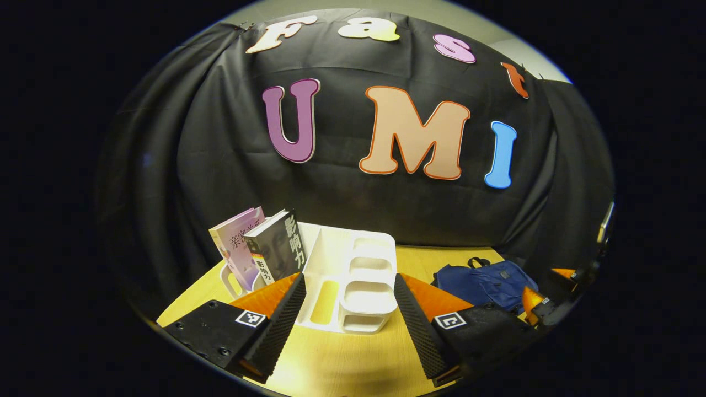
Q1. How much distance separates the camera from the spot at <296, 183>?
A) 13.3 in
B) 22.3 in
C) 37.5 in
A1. B)

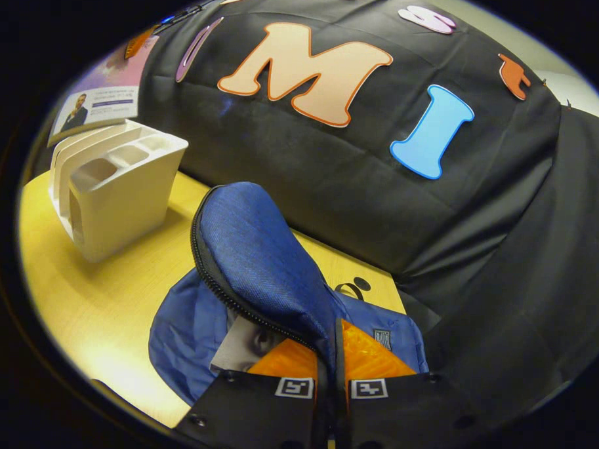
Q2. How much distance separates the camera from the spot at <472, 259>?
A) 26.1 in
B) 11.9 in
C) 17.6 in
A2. C)

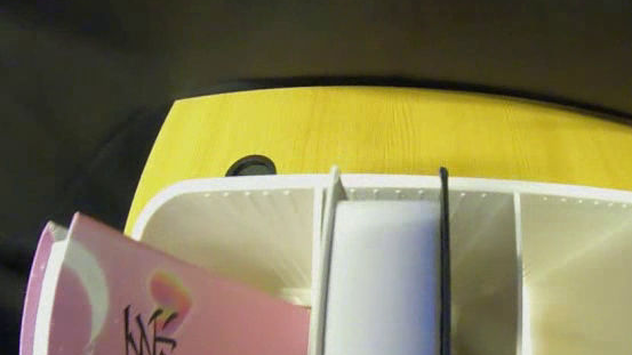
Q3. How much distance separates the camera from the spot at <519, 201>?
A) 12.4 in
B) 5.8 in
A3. B)

